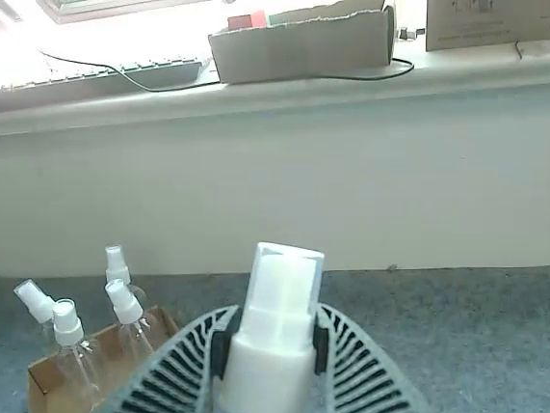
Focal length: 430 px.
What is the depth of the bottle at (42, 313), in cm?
41.6
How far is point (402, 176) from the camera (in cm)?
51.0
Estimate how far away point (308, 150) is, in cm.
51.2
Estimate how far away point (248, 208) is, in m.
0.569
